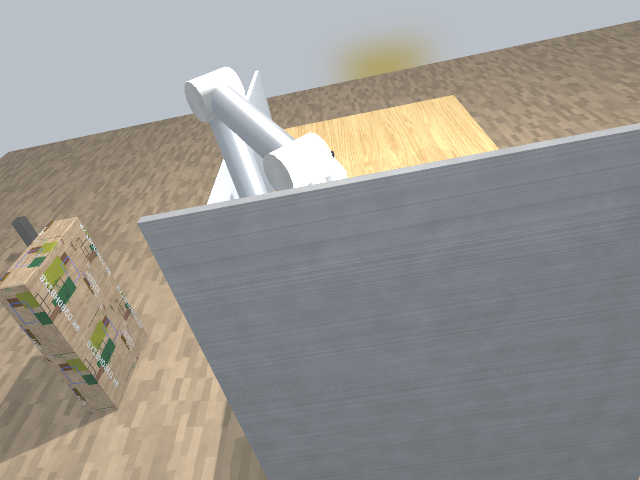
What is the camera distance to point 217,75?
1025mm

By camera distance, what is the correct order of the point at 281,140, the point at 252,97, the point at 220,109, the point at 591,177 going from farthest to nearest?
the point at 252,97
the point at 220,109
the point at 281,140
the point at 591,177

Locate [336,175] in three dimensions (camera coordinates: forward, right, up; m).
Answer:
(1.532, 0.055, 0.216)

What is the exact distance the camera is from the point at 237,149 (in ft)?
3.570

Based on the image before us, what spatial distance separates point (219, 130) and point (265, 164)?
0.242m

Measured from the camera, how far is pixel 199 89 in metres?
0.995

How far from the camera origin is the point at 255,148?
0.933 m

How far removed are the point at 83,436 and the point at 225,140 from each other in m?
1.693

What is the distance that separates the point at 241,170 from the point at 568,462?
1.164m

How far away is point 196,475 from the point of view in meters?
1.784

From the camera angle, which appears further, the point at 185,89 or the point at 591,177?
the point at 185,89

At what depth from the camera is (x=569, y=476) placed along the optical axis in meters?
1.281

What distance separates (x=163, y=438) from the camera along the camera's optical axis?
1952 mm

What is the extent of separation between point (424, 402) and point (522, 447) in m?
0.344

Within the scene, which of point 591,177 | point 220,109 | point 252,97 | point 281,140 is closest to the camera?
point 591,177

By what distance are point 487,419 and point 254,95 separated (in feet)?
5.778

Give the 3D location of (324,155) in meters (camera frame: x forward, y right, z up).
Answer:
(0.875, 0.009, 0.161)

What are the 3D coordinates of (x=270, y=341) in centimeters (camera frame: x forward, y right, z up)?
(95.0, -10.3, -21.0)

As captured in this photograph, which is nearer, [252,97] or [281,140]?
[281,140]

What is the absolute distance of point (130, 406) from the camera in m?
2.130

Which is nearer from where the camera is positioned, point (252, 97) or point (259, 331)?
point (259, 331)

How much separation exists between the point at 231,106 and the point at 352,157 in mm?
1263

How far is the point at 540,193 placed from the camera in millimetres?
762
